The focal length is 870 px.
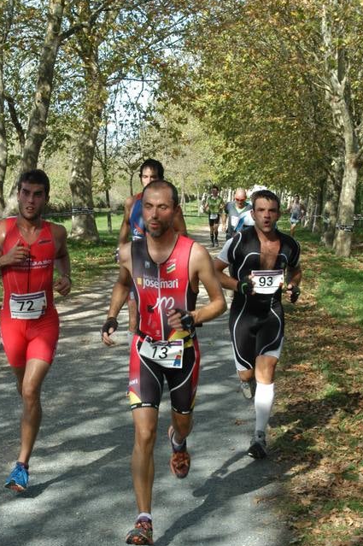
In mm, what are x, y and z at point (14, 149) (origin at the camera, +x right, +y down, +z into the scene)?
(-9441, -6973, 48912)

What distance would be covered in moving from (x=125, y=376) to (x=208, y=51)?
54.0 ft

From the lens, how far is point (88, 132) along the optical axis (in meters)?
20.8

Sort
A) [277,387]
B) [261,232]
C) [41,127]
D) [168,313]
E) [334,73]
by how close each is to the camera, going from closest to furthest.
[168,313] < [261,232] < [277,387] < [41,127] < [334,73]

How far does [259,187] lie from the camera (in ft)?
28.4

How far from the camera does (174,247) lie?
5.08 meters

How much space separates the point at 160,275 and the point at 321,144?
28.5 metres

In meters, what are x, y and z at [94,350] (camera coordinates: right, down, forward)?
(-1.08, 0.96, 10.68)

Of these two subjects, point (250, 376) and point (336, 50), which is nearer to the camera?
point (250, 376)

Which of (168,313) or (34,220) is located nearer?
(168,313)

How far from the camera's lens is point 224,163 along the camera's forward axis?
41973 mm

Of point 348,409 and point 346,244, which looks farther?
point 346,244

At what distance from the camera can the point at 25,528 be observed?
4.97 meters

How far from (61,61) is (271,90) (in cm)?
760

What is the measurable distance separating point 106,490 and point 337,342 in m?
6.42

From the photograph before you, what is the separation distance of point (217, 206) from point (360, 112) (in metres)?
6.21

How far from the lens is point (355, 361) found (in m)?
10.1

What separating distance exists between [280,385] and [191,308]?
4.05 meters

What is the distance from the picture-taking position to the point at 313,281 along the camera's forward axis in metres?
19.5

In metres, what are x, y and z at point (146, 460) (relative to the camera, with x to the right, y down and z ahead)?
(-0.20, 1.07, 4.91)

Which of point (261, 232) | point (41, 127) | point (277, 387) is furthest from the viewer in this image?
point (41, 127)

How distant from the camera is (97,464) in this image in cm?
619

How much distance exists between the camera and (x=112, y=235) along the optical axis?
3778cm
